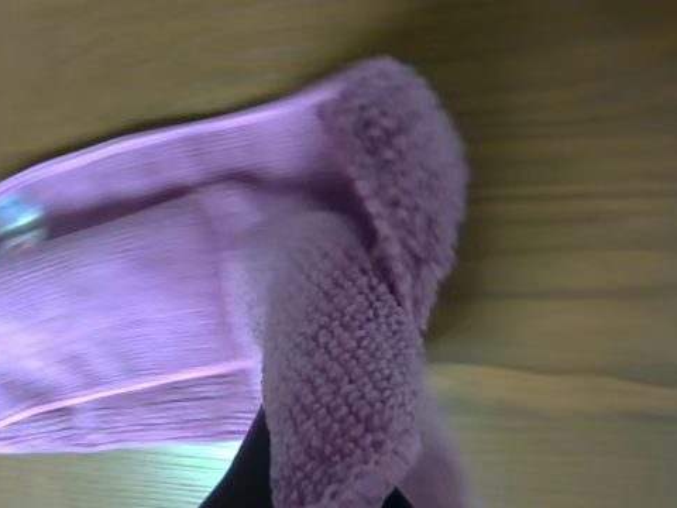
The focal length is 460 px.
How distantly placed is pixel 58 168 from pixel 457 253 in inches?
6.35

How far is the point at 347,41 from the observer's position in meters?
0.16

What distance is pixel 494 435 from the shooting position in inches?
7.42

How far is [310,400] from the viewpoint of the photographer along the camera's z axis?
0.279 ft

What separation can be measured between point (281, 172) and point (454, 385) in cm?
10.7

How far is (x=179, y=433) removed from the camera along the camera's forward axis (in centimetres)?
19.6

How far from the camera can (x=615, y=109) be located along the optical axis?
0.16m

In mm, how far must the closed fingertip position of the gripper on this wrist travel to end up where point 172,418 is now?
123

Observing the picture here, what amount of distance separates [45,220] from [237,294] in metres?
0.09

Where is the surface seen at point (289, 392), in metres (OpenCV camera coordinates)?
(-0.009, 0.026, 0.087)

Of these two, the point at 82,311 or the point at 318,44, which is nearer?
the point at 318,44

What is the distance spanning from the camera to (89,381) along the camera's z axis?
0.19 m

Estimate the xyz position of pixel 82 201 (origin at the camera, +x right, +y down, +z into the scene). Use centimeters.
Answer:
(-10.5, -2.2, 17.9)

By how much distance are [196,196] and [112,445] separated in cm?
12.4

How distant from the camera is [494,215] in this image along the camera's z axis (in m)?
0.17

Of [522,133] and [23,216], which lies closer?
[522,133]

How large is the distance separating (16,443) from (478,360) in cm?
21.1

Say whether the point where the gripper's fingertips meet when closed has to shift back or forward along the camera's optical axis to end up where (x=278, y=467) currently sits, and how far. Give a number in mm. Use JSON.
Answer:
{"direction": "back", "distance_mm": 33}

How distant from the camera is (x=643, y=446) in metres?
0.18

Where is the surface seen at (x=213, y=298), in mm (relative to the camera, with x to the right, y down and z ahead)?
(-49, 17, 175)

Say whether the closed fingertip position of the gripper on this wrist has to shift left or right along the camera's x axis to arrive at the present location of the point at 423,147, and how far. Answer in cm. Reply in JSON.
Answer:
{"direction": "right", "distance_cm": 3.7}

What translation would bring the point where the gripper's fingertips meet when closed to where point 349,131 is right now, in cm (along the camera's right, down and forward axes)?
(1.2, -7.5, 5.9)

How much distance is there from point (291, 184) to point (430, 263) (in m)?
0.06

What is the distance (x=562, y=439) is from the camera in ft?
0.61
